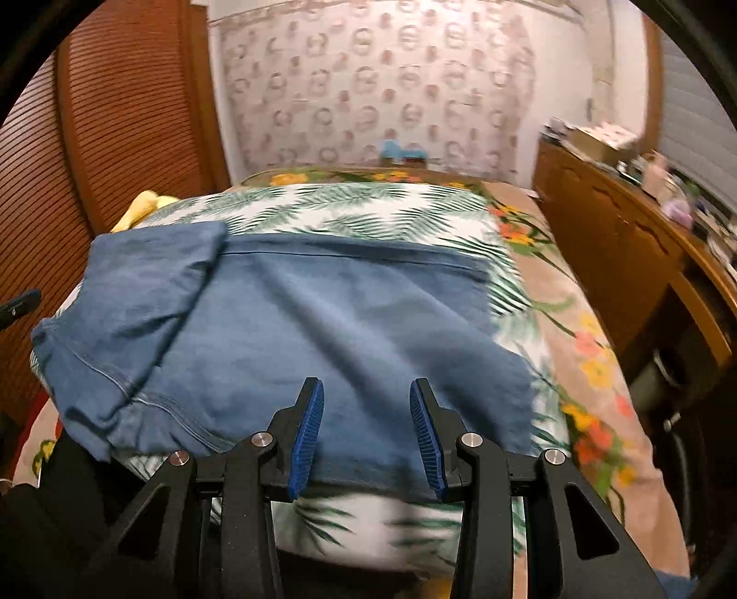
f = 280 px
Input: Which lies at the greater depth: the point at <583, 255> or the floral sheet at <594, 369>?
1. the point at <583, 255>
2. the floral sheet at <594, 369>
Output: 1
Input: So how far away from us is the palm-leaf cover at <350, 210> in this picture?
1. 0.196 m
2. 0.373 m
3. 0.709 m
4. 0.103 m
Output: 2
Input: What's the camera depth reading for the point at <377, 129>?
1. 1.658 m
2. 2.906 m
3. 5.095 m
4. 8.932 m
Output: 1
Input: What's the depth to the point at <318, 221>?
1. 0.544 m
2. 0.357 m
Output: 2
